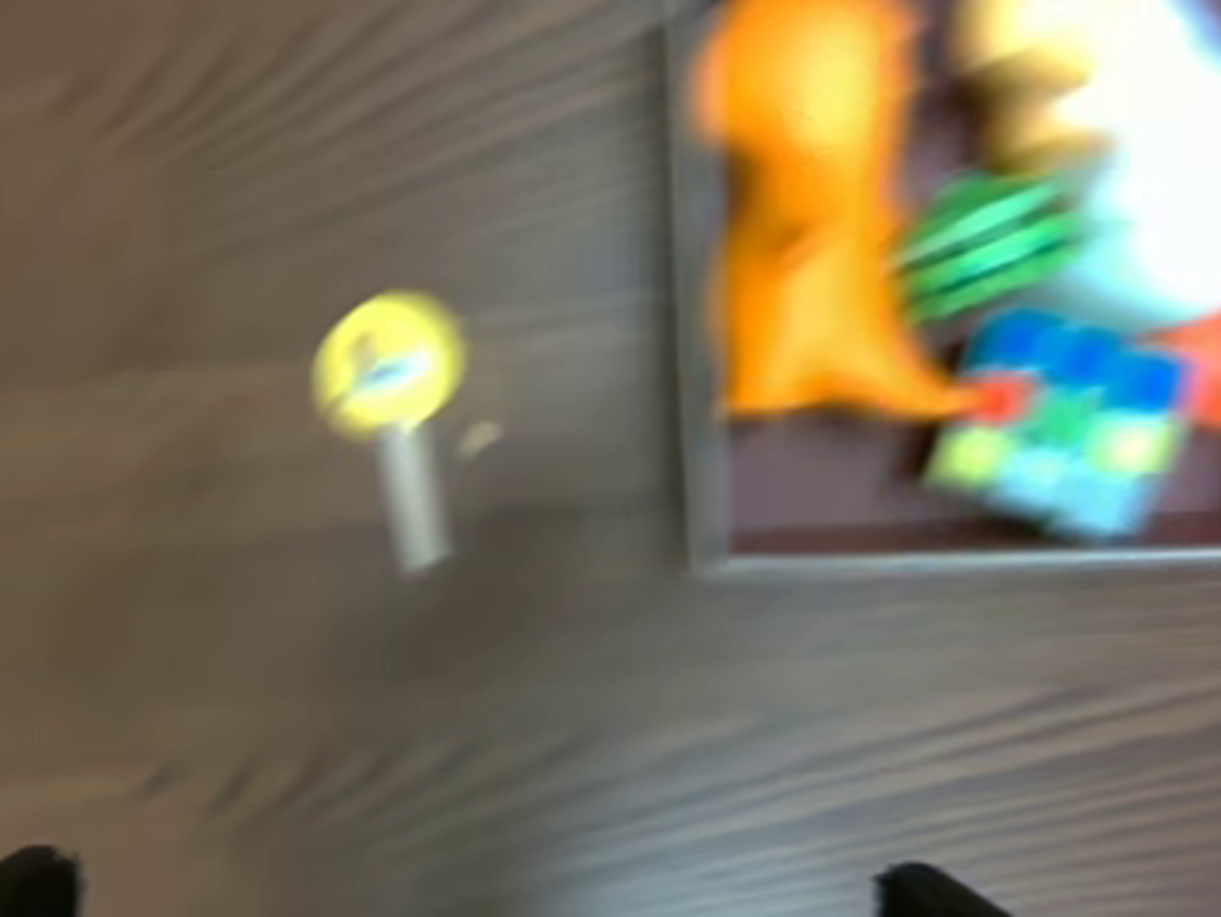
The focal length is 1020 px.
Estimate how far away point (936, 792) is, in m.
0.383
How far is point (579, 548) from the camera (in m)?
0.391
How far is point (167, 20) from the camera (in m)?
0.391
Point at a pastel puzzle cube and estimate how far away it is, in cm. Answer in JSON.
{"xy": [1059, 450], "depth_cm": 30.2}
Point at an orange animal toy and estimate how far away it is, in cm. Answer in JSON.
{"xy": [801, 80], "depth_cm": 30.3}
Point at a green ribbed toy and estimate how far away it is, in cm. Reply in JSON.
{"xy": [996, 237], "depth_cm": 30.4}
